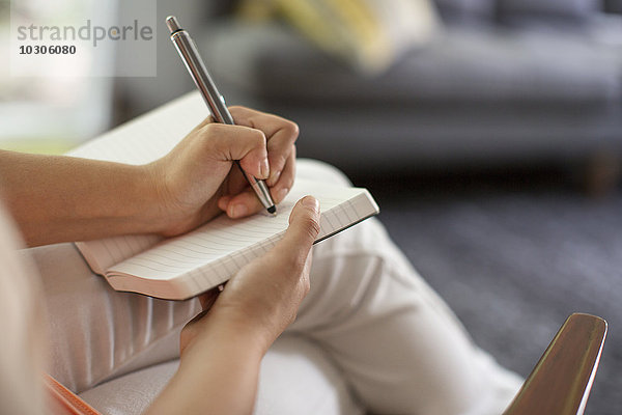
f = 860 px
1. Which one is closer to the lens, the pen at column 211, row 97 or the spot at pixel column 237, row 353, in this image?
The spot at pixel column 237, row 353.
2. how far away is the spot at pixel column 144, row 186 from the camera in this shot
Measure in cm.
49.4 cm.
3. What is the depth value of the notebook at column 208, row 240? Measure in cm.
48.5 cm.
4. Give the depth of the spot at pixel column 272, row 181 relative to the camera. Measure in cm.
50.3 cm.
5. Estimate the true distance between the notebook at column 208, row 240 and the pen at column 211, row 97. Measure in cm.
8.7 cm.
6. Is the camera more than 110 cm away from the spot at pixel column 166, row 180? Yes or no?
No.
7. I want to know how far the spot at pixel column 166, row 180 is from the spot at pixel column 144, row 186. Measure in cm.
1.5 cm.
